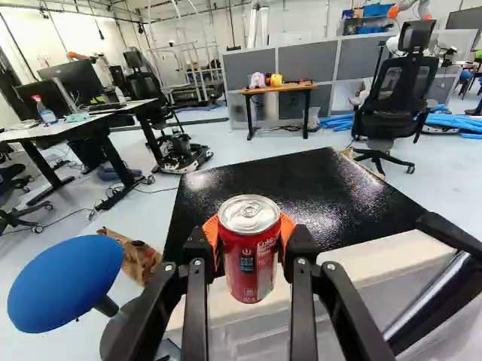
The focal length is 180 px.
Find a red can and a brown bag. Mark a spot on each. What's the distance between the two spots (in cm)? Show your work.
Red can: at (250, 221), depth ≈ 15.3 cm
Brown bag: at (141, 257), depth ≈ 98.2 cm
Gap across the image ≈ 69.0 cm
Depth gap = 98.2 - 15.3 = 82.9 cm
Straight-line distance = √(gap across the image² + depth gap²) = √(69.0² + 82.9²) = 107.9 cm
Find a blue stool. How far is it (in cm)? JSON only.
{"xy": [65, 282], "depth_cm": 49.2}
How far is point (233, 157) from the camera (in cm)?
242.0
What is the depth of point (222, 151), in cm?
262.2
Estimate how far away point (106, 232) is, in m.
1.054
